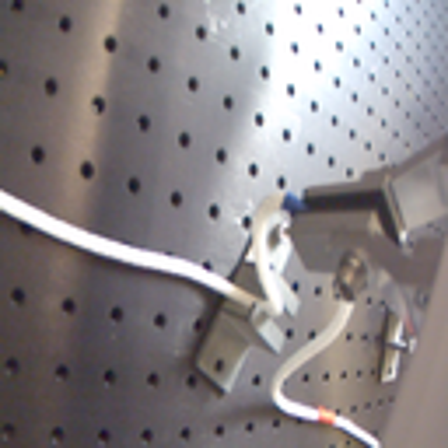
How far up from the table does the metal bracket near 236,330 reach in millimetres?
29 millimetres.
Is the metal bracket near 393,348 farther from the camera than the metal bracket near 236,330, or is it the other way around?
The metal bracket near 393,348.
